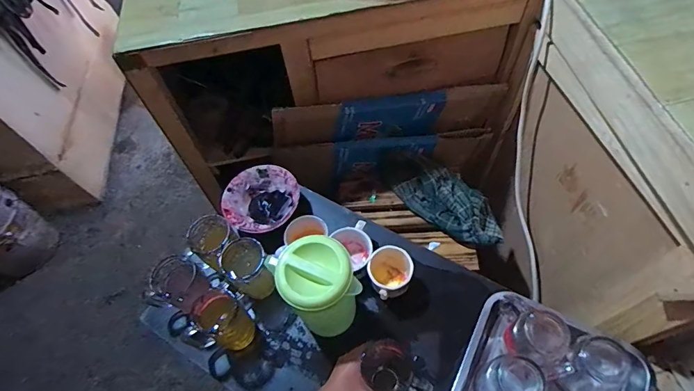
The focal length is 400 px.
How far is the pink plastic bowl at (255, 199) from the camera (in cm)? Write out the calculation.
Endpoints: (221, 198), (300, 198)
True size ≈ 16.5 cm
Apparent size = 300 - 221 = 79 px
Distance = focal length × true size / apparent size = 400 × 16.5 / 79 = 83.5 cm
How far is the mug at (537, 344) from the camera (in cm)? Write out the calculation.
Endpoints: (506, 329), (565, 369)
True size ≈ 11.0 cm
Apparent size = √((565 - 506)² + (369 - 329)²) = 71 px
Distance = focal length × true size / apparent size = 400 × 11.0 / 71 = 62.0 cm
